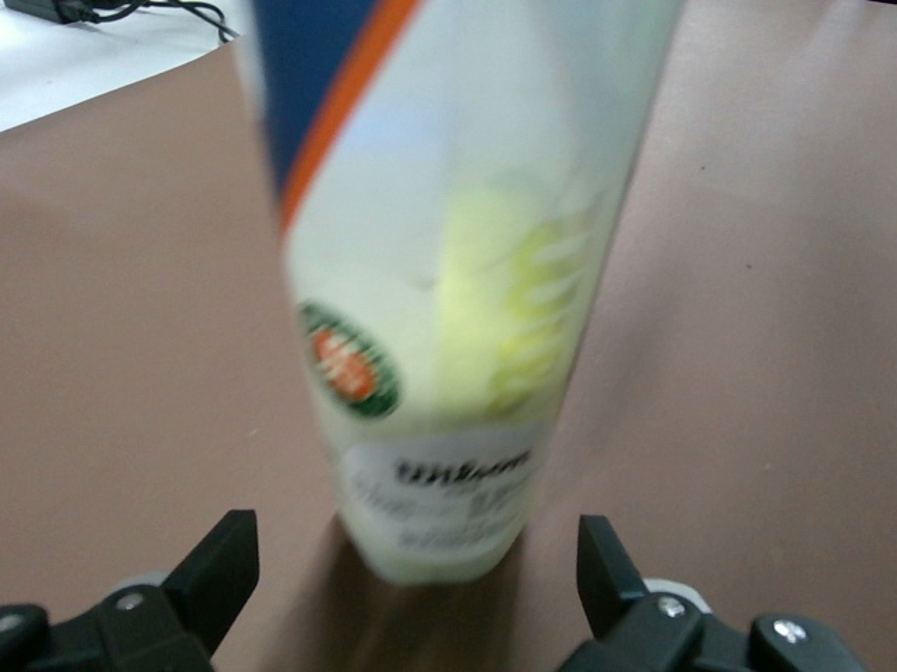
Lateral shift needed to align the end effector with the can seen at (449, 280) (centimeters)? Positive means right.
1.0
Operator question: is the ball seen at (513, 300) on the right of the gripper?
yes
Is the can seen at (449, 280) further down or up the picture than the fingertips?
up
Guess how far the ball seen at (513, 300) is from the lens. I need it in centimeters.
10.2
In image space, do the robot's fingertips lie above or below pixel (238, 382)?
below
